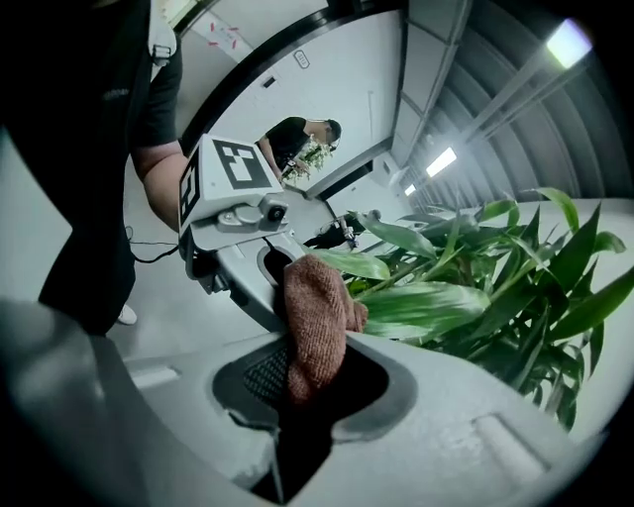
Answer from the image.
Prompt: Estimate depth: pixel (264, 268). In millimetres, please.
Response: 120 mm.

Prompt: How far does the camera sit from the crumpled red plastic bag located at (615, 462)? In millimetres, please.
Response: I can't find the crumpled red plastic bag in this picture.

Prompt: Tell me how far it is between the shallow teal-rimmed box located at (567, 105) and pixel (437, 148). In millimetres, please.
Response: This image doesn't seem to have a shallow teal-rimmed box in it.

Prompt: Which is nearest the camera out of pixel (422, 167) and the leaf located at (343, 262)?
Response: The leaf located at (343, 262).

Prompt: what is distance of pixel (443, 239) to the camera
In millimetres, please.
Response: 264 mm.

